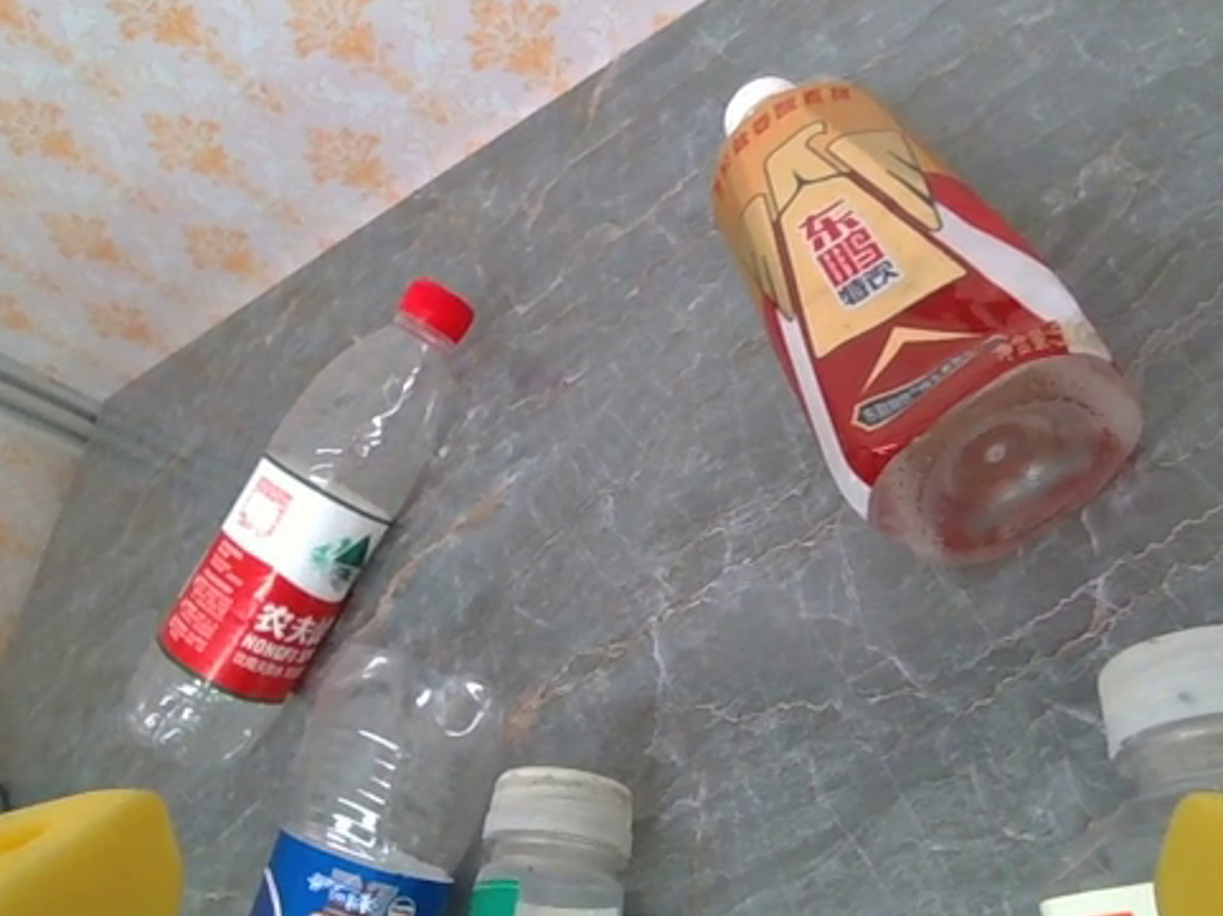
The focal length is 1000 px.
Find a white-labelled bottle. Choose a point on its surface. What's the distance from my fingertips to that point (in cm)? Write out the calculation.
Where the fingertips would meet: pixel (668, 839), depth ≈ 9.3 cm
White-labelled bottle: pixel (346, 455), depth ≈ 41.7 cm
Ahead = object depth - fingertip depth = 41.7 - 9.3 = 32.4 cm
Right of the fingertips ≈ -13.4 cm
Down from the fingertips ≈ -4.0 cm
Distance = sqrt(ahead^2 + right^2 + down^2) = sqrt(32.4^2 + (-13.4)^2 + (-4.0)^2) = 35.3 cm
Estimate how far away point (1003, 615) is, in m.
0.25
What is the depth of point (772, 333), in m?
0.27
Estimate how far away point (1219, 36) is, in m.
0.28
